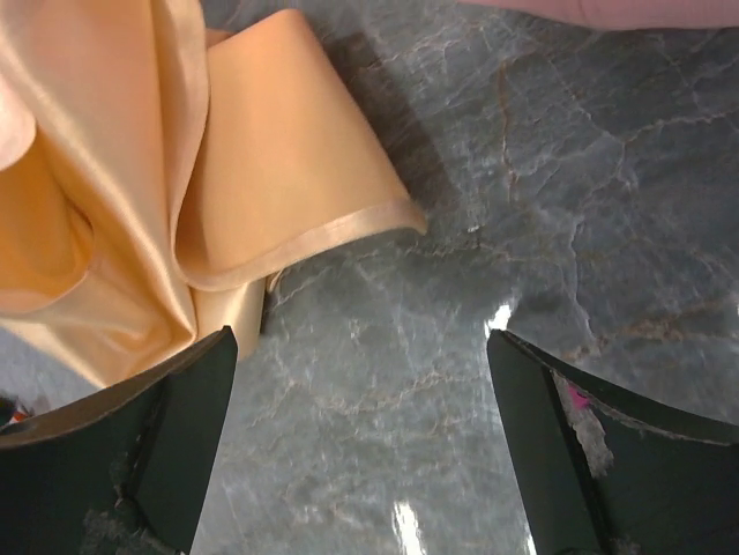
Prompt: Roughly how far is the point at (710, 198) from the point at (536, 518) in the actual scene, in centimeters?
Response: Best guess: 9.4 centimeters.

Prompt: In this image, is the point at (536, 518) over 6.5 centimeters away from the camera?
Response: yep

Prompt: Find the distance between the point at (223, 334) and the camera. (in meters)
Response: 0.140 meters, roughly.

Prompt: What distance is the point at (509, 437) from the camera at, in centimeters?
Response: Approximately 13.1 centimeters.

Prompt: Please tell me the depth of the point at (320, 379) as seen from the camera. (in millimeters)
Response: Around 218 millimeters.

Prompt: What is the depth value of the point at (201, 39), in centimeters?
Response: Roughly 17.2 centimeters.

